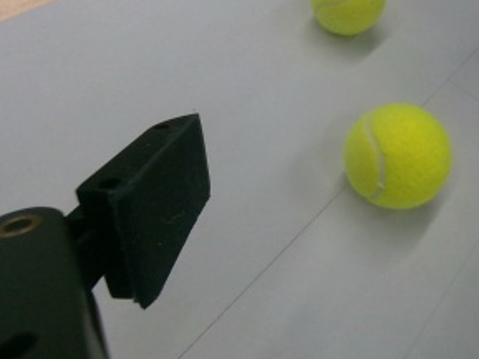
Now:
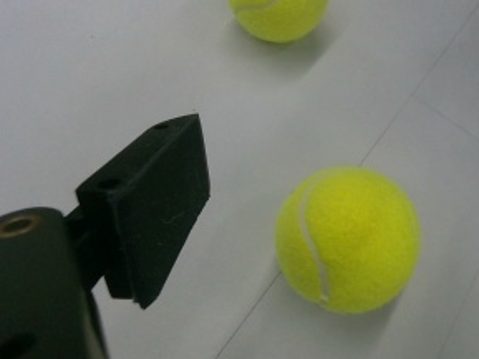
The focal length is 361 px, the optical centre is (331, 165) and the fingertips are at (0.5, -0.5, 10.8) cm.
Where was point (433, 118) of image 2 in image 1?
[465, 98]
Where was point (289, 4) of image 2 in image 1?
[357, 2]
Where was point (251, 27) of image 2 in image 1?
[326, 21]
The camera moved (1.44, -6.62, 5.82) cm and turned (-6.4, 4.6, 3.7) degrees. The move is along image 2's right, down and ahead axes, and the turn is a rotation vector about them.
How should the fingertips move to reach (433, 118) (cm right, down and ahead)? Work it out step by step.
Match in image 1: (465, 98)
Lens distortion: small
With the camera's turn undone = (465, 98) rotated by (6.4, -4.6, -3.7) degrees = (430, 50)
Parallax in y = 50 - 118 = -68 px
Pixels from centre = 50 - 165 = -115 px
Depth = (focal length * move down - pixels from centre * move ahead) / parallax = (361 * (-6.62) - (-115) * 5.82) / (-68) = (-2389.82 - (-669.3)) / (-68) = -1720.52 / (-68) = 25.3 cm
Right of the camera = (x - centre x) * depth / focal length = (433 - 331) * 25.3 / 361 = 7.1 cm
Down from the camera = (y - centre y) * depth / focal length = (118 - 165) * 25.3 / 361 = -3.3 cm
From the fingertips = (right, down, depth) - fingertips = (7.1, -3.3, 25.3) - (0.5, -0.5, 10.8) = (6.6, -2.8, 14.5) cm
Between the fingers? no
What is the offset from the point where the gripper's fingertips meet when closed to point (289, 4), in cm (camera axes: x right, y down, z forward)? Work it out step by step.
Match in image 1: (357, 2)
Lens distortion: small
With the camera's turn undone = (357, 2) rotated by (6.4, -4.6, -3.7) degrees = (316, -50)
Parallax in y = -50 - 4 = -54 px
Pixels from centre = -50 - 165 = -215 px
Depth = (focal length * move down - pixels from centre * move ahead) / parallax = (361 * (-6.62) - (-215) * 5.82) / (-54) = (-2389.82 - (-1251.3)) / (-54) = -1138.52 / (-54) = 21.1 cm
Right of the camera = (x - centre x) * depth / focal length = (289 - 331) * 21.1 / 361 = -2.5 cm
Down from the camera = (y - centre y) * depth / focal length = (4 - 165) * 21.1 / 361 = -9.4 cm
From the fingertips = (right, down, depth) - fingertips = (-2.5, -9.4, 21.1) - (0.5, -0.5, 10.8) = (-3.0, -8.9, 10.3) cm
Between the fingers? no
